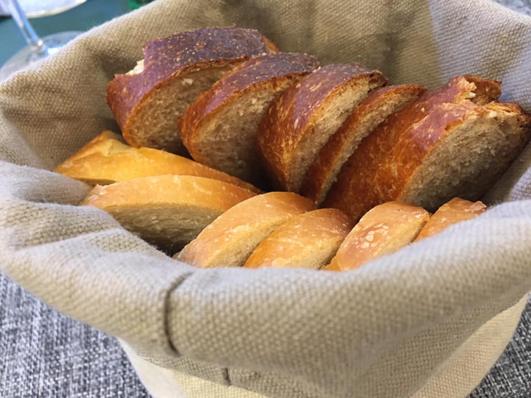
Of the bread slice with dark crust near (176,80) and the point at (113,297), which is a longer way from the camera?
the bread slice with dark crust near (176,80)
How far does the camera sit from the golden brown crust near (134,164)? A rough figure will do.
about 31 cm
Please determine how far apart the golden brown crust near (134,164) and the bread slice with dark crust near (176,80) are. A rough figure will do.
about 4 cm
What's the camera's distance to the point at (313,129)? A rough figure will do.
about 30 cm
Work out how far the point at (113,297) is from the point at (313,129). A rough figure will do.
about 12 cm
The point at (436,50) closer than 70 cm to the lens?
yes
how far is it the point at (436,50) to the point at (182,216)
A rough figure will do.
about 14 cm
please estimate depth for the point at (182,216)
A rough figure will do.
about 30 cm
